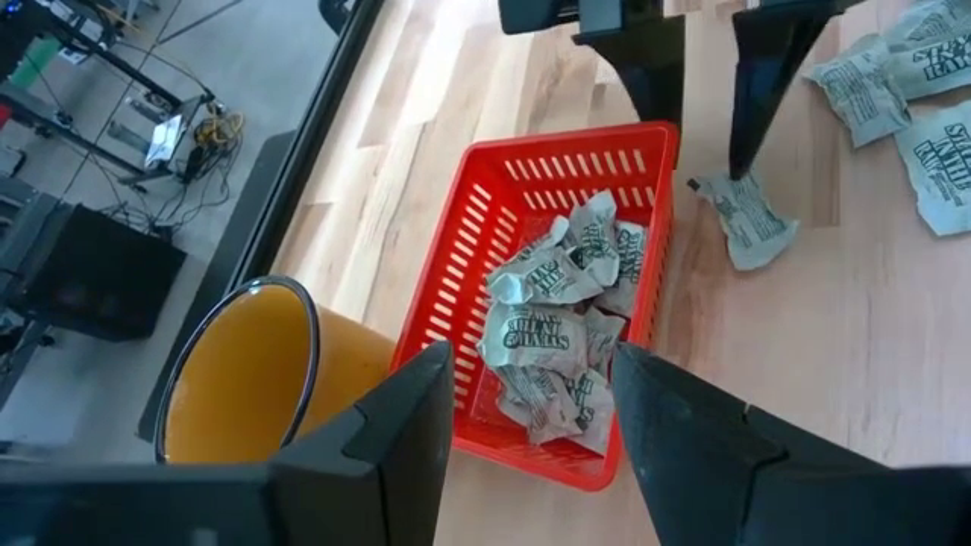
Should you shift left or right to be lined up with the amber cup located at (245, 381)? I'm going with left.
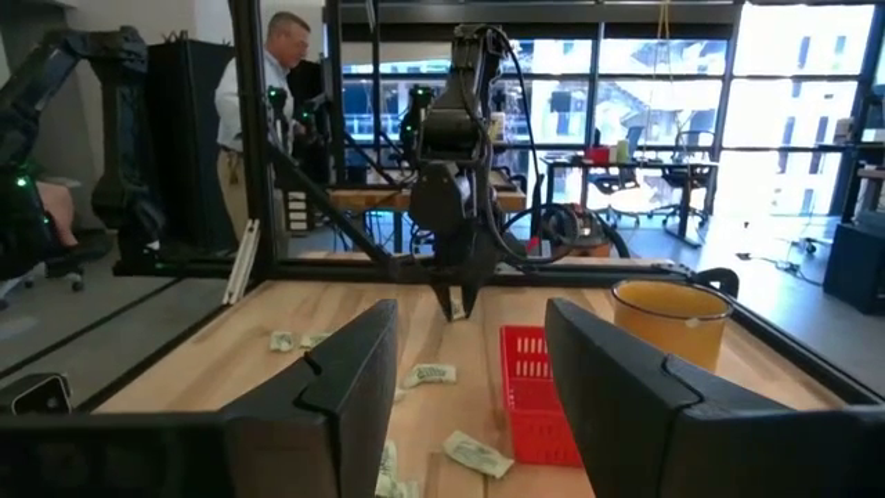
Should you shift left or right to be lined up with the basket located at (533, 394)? I'm going with right.
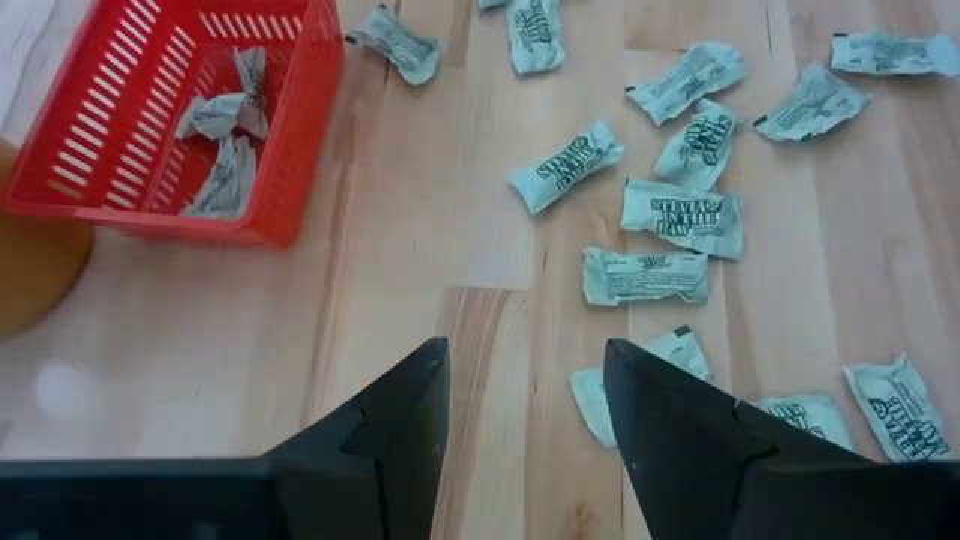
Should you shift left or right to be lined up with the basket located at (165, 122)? I'm going with left.
